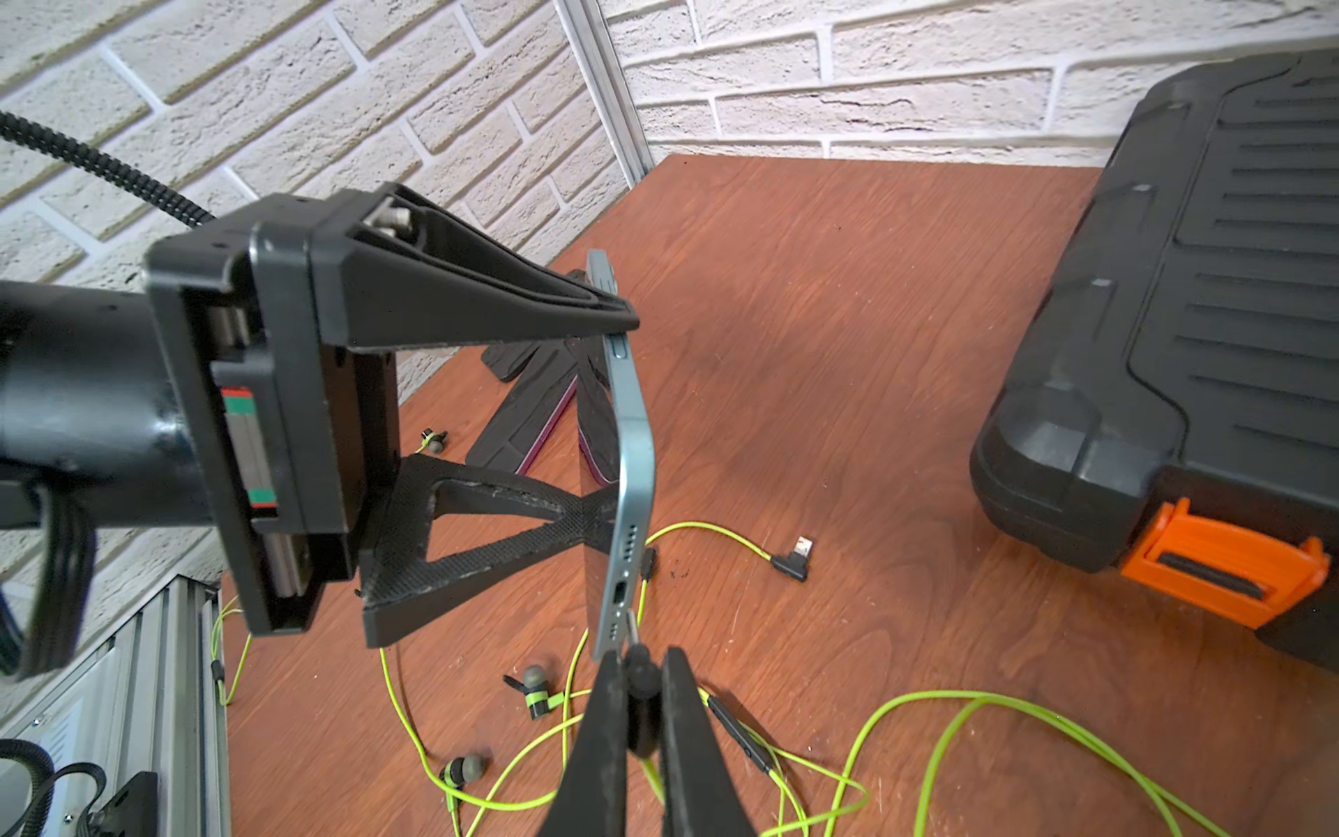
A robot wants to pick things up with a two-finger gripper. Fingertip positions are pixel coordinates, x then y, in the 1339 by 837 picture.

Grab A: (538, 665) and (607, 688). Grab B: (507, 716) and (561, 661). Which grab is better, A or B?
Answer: B

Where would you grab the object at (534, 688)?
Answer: [[508, 721], [561, 656]]

